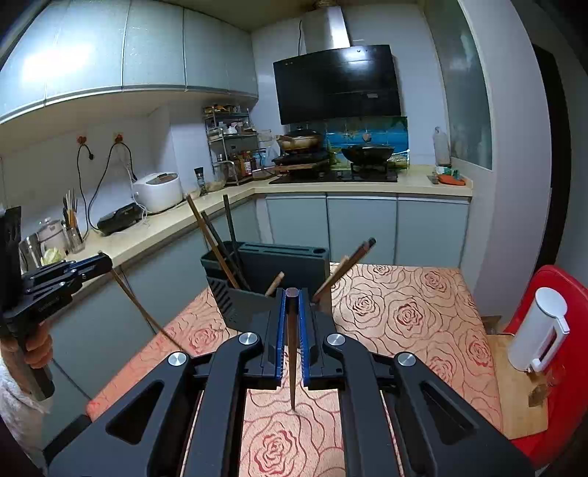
- Compared with point (461,149), is point (258,321) farther from the camera?
(A) Yes
(B) No
- B
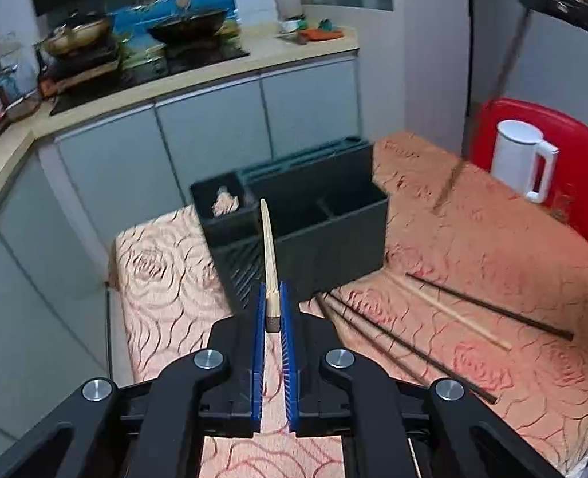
- Compared with point (442,130), is point (30,263) farther from the camera?
(A) Yes
(B) No
- B
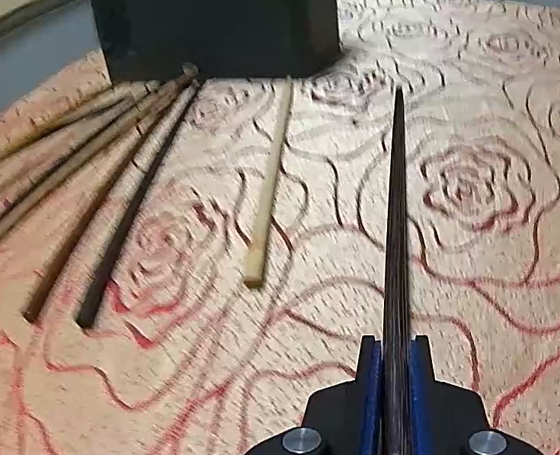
- Compared with point (147,368), is point (198,100) farther from the camera?
(A) Yes
(B) No
- A
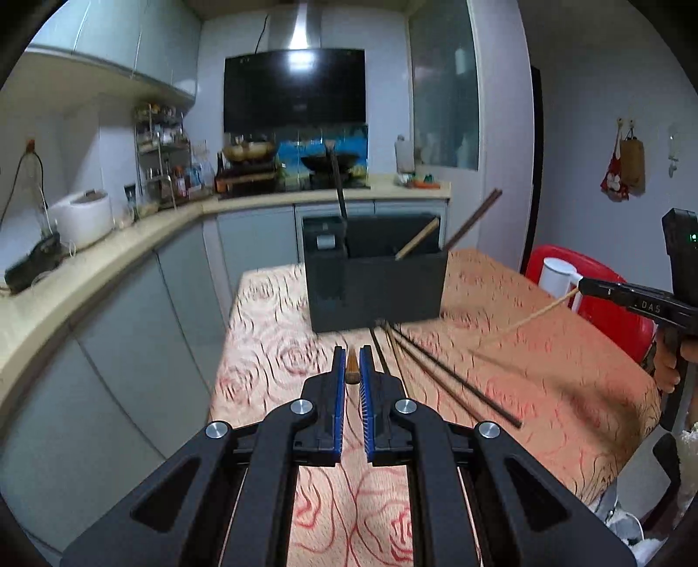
- Compared with point (190,324), is point (244,125) farther from the camera?
(A) Yes
(B) No
- A
